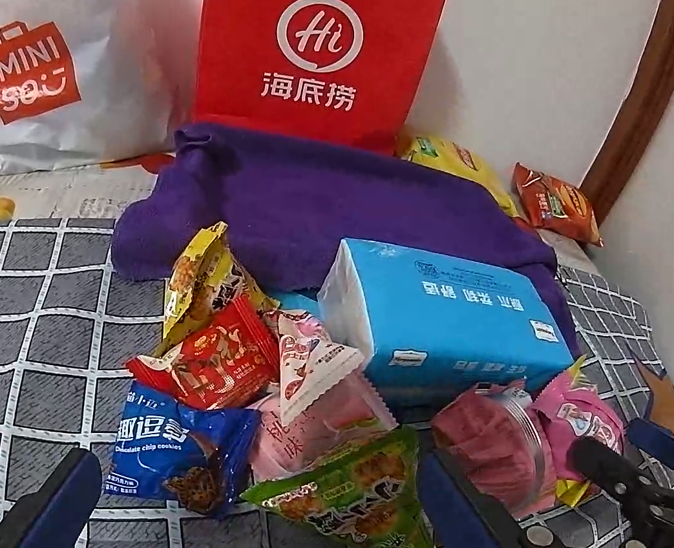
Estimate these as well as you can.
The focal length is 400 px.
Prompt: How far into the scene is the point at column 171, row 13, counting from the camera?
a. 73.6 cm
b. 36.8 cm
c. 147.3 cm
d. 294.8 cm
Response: b

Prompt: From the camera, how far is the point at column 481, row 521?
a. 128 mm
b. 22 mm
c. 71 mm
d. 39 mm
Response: c

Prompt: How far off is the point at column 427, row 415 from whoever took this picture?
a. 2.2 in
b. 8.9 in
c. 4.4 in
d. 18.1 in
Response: b

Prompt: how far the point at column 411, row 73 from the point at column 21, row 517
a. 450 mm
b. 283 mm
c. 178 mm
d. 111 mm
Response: a

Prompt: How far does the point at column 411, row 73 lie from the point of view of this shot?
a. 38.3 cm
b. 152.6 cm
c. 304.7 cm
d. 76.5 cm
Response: a

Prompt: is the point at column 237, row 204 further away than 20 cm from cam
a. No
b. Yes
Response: b

